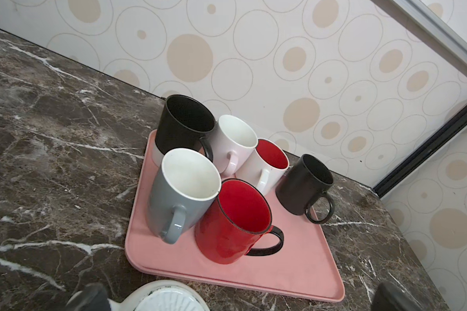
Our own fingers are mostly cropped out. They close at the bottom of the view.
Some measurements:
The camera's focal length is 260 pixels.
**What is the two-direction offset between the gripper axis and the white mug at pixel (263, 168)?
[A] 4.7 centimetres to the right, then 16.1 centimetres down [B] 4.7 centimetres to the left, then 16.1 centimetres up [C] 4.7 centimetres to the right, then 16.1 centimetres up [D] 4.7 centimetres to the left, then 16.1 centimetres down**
A

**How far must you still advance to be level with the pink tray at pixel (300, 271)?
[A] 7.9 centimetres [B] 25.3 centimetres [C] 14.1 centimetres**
B

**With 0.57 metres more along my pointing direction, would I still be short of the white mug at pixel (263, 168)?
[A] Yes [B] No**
B

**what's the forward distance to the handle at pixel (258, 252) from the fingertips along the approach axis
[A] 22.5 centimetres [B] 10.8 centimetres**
A

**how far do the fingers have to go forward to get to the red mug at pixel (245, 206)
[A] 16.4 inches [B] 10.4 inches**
B

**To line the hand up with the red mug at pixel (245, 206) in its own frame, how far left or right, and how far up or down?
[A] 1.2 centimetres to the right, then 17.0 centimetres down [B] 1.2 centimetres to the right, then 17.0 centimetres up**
A

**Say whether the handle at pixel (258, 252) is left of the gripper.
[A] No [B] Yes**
A

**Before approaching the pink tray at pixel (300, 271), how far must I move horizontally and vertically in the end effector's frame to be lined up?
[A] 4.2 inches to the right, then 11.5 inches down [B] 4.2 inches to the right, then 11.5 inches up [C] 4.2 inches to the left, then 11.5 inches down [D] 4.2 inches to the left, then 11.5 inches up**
A

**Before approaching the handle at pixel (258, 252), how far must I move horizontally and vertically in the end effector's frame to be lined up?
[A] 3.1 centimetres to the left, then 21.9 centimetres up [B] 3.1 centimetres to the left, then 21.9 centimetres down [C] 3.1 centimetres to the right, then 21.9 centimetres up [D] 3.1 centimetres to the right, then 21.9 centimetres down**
D

